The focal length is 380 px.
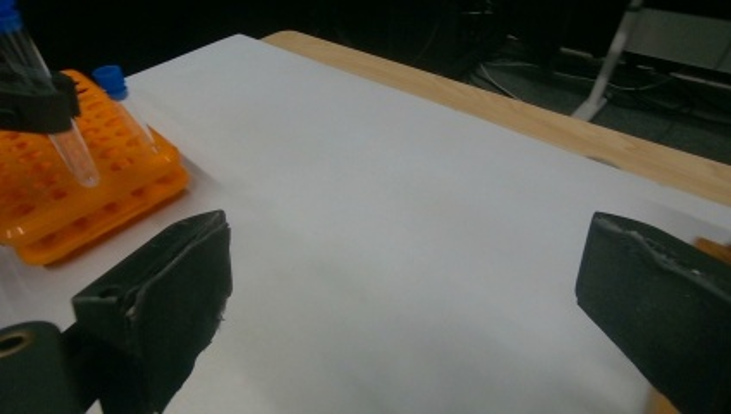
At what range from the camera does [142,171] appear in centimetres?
28.4

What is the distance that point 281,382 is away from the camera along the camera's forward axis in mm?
213

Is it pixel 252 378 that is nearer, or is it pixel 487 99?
pixel 252 378

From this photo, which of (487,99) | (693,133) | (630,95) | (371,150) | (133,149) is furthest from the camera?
(630,95)

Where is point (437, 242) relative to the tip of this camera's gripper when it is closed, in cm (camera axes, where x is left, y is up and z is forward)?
(-4.5, -2.0, 16.9)

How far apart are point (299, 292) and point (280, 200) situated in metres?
0.096

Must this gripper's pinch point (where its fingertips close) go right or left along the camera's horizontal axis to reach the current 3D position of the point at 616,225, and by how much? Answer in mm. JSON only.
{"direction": "right", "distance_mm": 42}

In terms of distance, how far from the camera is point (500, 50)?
6.461 feet

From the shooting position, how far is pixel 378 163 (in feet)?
1.155

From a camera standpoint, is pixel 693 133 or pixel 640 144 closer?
pixel 640 144

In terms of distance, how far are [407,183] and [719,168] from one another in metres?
0.305

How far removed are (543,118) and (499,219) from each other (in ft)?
0.672

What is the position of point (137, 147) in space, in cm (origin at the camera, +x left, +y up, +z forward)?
(18.5, 4.8, 30.2)

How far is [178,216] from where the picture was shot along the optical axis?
31.2 centimetres

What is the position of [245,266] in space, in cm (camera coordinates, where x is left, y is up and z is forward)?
(8.7, -4.4, 27.3)

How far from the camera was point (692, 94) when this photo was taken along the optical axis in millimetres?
1603

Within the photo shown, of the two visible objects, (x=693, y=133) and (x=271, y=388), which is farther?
(x=693, y=133)

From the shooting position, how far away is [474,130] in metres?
0.386

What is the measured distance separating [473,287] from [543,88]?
1.735 m

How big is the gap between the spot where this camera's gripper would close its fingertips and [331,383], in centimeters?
13.9

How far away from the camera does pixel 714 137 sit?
1392mm

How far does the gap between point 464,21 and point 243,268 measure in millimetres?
1675

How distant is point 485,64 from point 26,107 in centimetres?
199.1

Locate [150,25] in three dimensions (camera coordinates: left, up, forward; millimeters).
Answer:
(537, 455, 932)

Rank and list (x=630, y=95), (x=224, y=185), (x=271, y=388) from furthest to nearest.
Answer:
(x=630, y=95) > (x=224, y=185) > (x=271, y=388)

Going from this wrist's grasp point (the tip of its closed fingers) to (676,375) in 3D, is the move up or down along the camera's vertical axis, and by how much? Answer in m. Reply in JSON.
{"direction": "down", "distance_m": 0.022}

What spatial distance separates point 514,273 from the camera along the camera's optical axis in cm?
25.9
